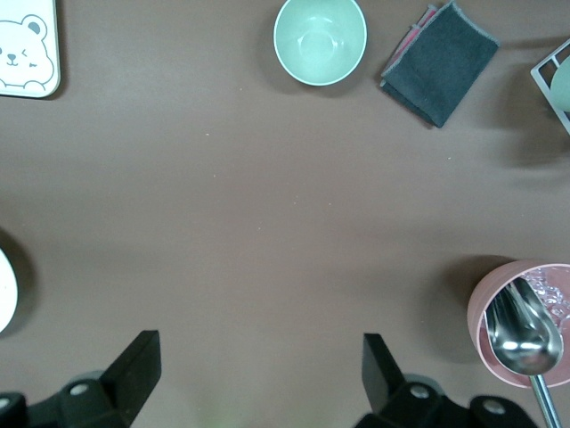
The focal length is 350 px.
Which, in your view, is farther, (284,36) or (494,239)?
(494,239)

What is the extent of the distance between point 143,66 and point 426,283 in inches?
21.67

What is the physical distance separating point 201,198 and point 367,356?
0.439m

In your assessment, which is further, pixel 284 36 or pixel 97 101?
pixel 97 101

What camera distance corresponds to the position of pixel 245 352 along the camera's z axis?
23.43 inches

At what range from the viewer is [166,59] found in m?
0.493

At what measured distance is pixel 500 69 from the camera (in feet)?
1.624

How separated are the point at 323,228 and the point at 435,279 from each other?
0.205 meters

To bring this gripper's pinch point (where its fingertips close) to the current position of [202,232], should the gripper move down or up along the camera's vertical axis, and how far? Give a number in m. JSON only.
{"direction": "up", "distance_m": 0.033}

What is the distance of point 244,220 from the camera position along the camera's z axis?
0.545 m

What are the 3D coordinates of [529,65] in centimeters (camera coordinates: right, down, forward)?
(35.0, -21.7, 49.4)

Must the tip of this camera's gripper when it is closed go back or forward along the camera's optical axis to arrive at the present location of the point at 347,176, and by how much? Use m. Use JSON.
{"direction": "forward", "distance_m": 0.366}

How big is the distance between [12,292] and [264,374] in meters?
0.430

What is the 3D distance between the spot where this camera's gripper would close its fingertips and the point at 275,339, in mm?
452

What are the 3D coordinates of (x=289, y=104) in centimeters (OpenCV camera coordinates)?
(0.4, -16.3, 50.7)

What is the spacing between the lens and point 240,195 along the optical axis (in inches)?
21.10

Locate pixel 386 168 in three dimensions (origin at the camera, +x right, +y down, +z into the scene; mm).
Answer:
(151, -72, 527)

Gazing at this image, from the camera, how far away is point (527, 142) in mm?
517

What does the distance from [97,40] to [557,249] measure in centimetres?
77.5

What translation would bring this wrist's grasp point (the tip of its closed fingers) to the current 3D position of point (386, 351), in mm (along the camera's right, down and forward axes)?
(48, -8, -34)

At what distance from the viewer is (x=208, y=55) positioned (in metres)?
0.492

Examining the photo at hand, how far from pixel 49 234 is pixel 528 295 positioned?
2.476 ft

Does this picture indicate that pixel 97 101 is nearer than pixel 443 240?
Yes

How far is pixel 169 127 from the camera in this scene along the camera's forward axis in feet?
1.685

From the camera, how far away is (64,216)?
0.543 meters
